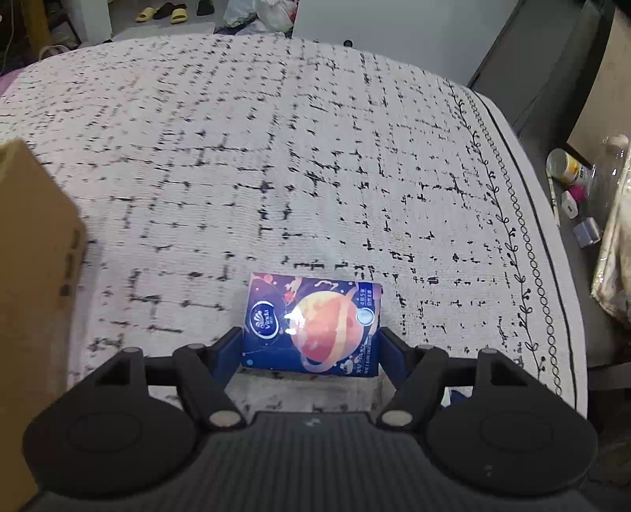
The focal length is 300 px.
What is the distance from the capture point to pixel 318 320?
5.60 inches

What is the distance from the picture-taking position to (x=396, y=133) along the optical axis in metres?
0.29

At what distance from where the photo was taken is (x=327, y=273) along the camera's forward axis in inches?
8.14

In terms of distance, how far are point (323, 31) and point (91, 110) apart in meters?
1.21

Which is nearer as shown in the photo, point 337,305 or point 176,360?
point 176,360

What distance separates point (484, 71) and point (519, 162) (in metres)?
1.19

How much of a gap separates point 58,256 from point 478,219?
1.144ft

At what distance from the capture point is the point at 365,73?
1.076 ft

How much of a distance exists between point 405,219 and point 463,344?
0.383ft

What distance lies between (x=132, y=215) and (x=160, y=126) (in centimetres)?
10.6

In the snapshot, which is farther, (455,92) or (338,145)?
(455,92)

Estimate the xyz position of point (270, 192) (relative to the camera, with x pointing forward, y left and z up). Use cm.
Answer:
(22.6, 3.2, 5.6)

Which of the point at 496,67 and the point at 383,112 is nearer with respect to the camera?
the point at 383,112

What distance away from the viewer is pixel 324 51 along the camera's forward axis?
1.099ft

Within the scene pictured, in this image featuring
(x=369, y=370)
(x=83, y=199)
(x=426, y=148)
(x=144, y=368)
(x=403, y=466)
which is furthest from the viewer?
(x=426, y=148)

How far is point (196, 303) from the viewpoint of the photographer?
0.18 metres

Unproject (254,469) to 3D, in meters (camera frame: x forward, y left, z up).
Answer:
(0.044, 0.011, -0.039)

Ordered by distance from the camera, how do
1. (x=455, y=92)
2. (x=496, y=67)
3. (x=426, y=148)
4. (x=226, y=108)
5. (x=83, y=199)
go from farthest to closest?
1. (x=496, y=67)
2. (x=455, y=92)
3. (x=426, y=148)
4. (x=226, y=108)
5. (x=83, y=199)

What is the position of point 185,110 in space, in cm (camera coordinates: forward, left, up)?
(25.1, 12.9, 15.6)

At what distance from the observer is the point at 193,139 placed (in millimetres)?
236

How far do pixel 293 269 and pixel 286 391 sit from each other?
8.3cm

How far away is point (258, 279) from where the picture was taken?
148mm

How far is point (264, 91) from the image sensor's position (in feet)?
0.92
